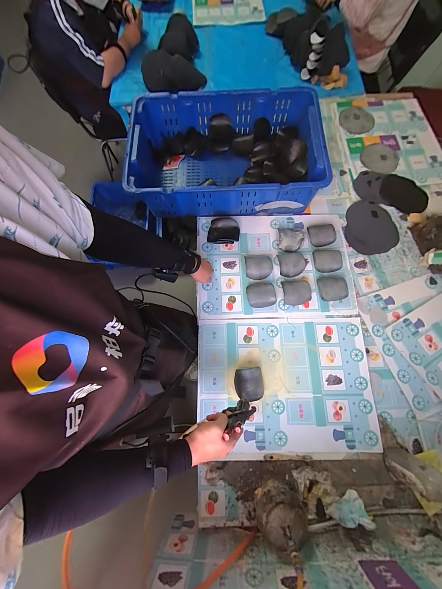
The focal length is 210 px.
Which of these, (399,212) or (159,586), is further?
(399,212)

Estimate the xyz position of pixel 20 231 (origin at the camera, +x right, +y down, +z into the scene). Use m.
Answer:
(-0.210, -0.066, 0.224)

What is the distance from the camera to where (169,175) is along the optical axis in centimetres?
91.4

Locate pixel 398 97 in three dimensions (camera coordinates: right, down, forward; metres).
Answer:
(0.894, -0.994, 1.078)

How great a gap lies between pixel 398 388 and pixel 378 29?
6.501 feet

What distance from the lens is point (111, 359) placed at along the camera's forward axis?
300 mm

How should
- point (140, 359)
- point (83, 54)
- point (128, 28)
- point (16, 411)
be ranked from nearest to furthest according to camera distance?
point (16, 411) < point (140, 359) < point (83, 54) < point (128, 28)

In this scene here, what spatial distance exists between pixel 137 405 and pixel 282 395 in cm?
44.5

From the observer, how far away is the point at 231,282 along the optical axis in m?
0.765

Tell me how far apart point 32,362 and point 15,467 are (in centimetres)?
10.1

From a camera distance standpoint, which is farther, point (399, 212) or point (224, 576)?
point (399, 212)

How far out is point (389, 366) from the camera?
2.244 feet

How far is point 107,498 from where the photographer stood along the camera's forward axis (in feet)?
1.128

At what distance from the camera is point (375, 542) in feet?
1.761

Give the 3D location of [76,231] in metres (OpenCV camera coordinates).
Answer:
(-0.214, -0.094, 0.317)

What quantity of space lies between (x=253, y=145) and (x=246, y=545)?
130.1 centimetres

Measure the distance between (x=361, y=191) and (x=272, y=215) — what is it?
38.4cm

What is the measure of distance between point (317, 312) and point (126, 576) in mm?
873

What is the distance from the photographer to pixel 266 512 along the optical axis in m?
0.494

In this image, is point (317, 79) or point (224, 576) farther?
point (317, 79)

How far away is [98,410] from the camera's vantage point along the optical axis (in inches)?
12.90

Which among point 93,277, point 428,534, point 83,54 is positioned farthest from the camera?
point 83,54

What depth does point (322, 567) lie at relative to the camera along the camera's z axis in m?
0.481
